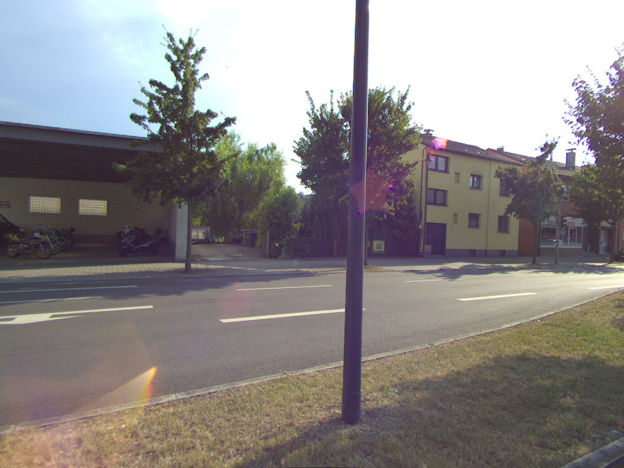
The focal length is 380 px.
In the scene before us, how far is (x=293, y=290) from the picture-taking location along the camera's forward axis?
985 centimetres

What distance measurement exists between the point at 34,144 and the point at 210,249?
920 cm

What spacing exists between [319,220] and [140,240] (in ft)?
38.7

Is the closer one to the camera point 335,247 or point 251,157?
point 335,247

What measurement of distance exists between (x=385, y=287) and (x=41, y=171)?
2831 centimetres

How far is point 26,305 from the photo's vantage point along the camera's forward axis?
7439 millimetres

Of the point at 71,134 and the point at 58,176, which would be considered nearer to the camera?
the point at 71,134

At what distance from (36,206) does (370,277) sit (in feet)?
99.4

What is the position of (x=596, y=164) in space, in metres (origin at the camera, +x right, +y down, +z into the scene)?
(5.08, -1.20, 6.72)

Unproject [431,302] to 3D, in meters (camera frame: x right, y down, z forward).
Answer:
(2.68, 1.48, 8.49)

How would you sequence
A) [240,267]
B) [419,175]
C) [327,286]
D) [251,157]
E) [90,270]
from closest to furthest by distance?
[327,286]
[90,270]
[240,267]
[419,175]
[251,157]

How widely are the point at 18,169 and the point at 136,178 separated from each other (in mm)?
19734

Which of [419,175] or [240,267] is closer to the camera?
[240,267]

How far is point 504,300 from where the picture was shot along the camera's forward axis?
8.97 meters

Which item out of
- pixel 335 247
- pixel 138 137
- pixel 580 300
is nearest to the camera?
pixel 580 300

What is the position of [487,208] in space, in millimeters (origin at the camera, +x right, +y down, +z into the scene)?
(13294, -1892, 28633)

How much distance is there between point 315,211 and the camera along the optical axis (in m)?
26.4

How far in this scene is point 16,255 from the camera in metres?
17.0

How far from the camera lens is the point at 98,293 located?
29.2 feet

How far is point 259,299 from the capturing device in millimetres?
8449

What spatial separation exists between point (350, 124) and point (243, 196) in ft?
84.9

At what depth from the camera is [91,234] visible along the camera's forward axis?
32759 mm

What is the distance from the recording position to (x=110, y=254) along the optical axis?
58.6 feet
